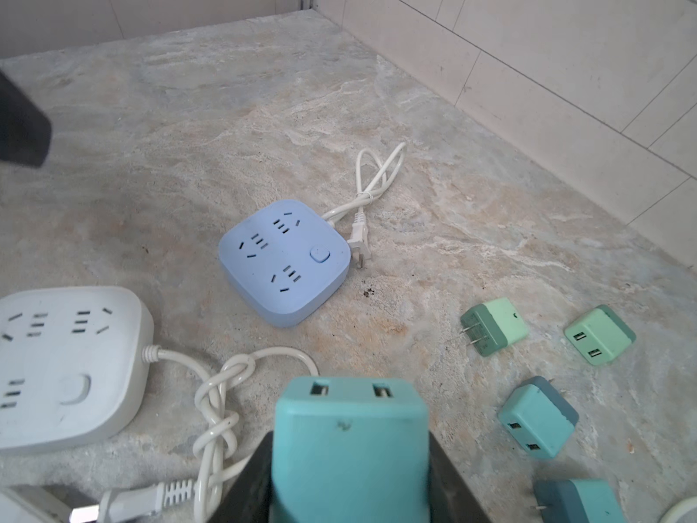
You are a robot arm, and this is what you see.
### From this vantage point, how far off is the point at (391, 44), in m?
approximately 0.604 meters

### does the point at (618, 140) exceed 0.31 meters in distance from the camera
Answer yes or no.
yes

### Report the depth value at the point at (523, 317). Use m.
approximately 0.310 meters

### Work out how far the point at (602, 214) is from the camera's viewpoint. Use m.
approximately 0.441 meters

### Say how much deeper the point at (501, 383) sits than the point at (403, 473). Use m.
approximately 0.195 meters

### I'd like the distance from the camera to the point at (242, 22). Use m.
approximately 0.551 meters

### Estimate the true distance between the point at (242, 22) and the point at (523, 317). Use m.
approximately 0.637 meters

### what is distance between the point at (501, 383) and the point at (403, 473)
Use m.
approximately 0.239 meters

